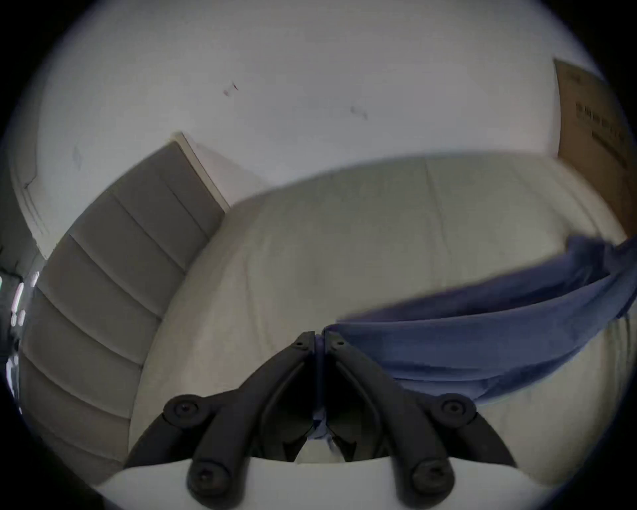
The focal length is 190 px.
(1) How far does pixel (x=272, y=274) lie from the point of view of this shot?
Solution: 33.2 centimeters
(2) What's the range from the camera to pixel (x=193, y=145)?
Solution: 50.9 centimeters
(3) what is distance of pixel (x=305, y=340) to the camera
Solution: 9.7 centimeters
(4) Which of pixel (x=325, y=274) and pixel (x=416, y=106) is at the greater distance from the camera?
Solution: Pixel (x=416, y=106)
(5) Judge whether pixel (x=310, y=221) lies more than 20 centimeters away from the camera. (yes/no)
Solution: Yes
